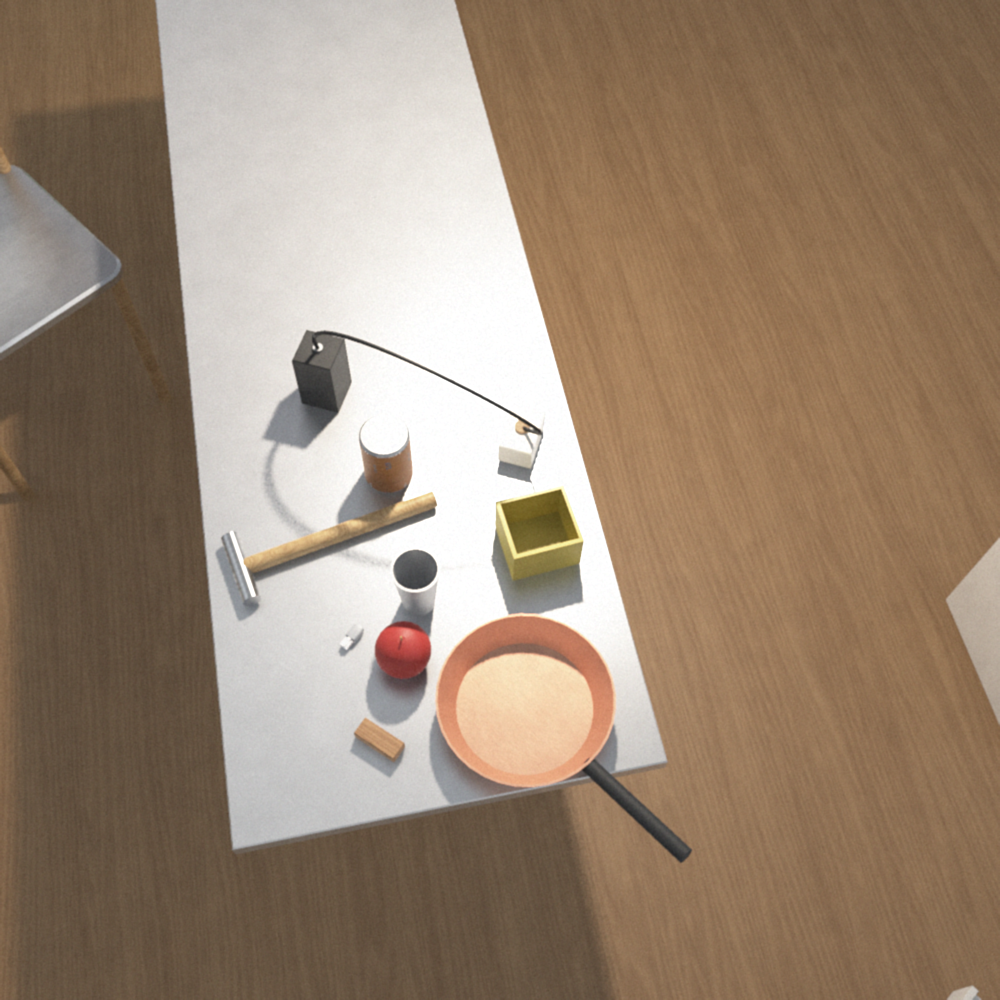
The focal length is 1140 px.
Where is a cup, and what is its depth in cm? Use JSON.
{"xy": [416, 576], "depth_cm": 161.2}
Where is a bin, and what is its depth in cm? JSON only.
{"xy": [538, 532], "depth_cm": 168.2}
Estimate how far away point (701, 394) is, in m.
2.732
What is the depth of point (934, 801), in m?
2.266
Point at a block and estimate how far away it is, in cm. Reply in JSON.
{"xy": [379, 739], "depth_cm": 151.1}
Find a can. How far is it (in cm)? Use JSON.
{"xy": [386, 453], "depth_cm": 161.9}
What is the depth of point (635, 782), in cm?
227.5
